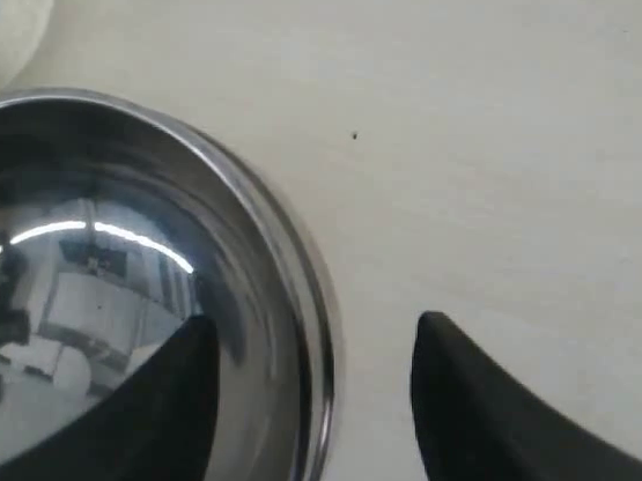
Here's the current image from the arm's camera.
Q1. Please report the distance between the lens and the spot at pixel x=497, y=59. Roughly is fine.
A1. around 190 mm

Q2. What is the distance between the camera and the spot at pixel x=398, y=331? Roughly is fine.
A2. around 194 mm

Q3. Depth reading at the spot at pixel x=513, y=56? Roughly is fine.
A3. around 189 mm

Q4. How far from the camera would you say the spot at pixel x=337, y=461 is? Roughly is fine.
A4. around 196 mm

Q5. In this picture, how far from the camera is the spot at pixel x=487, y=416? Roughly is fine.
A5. around 81 mm

